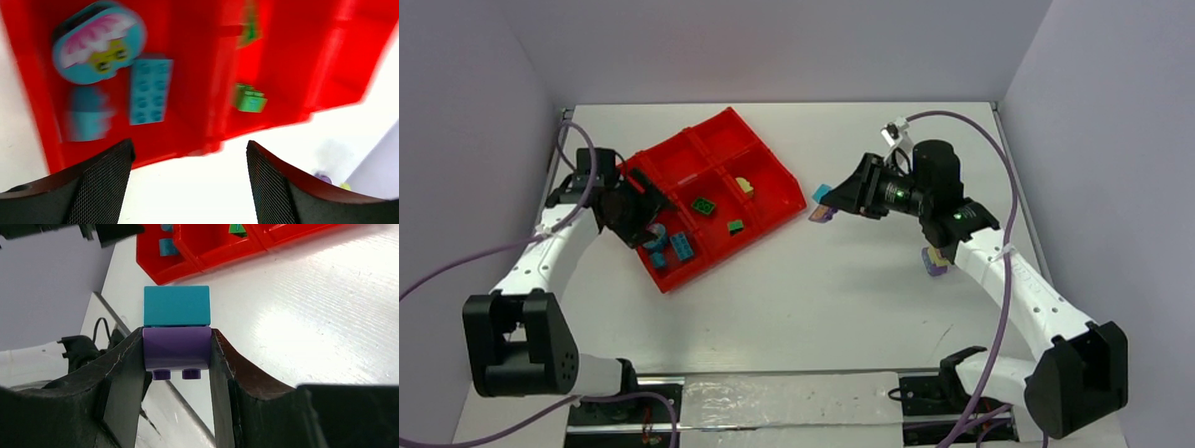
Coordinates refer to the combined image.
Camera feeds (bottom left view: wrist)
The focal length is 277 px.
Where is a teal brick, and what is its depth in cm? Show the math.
Position in the image: (177, 306)
Endpoints: (143, 306), (209, 305)
Apparent size = √((209 − 143)² + (306 − 305)²) = 66 px
Real size ≈ 3.2 cm
Distance = focal length × real size ÷ apparent size = 277 × 3.2 ÷ 66 = 13.4 cm
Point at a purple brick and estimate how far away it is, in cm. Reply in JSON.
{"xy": [176, 347], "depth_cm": 13.0}
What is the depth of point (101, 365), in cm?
9.1
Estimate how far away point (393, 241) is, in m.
0.272
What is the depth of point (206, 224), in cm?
44.6
